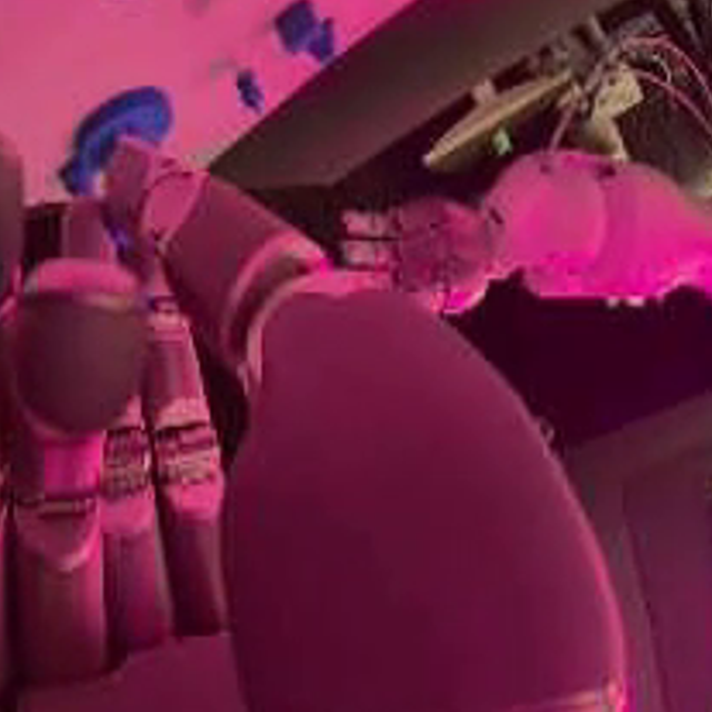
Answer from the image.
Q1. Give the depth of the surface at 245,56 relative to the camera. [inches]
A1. That's 10.1 in.

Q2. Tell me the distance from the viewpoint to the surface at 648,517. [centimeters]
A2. 205.7 cm or so.

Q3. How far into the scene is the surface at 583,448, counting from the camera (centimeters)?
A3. Somewhere near 254.7 cm.

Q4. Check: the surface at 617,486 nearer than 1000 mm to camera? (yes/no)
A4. no

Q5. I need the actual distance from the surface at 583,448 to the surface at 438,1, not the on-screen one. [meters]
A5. I get 2.621 m.

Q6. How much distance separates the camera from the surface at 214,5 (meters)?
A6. That's 0.191 m.

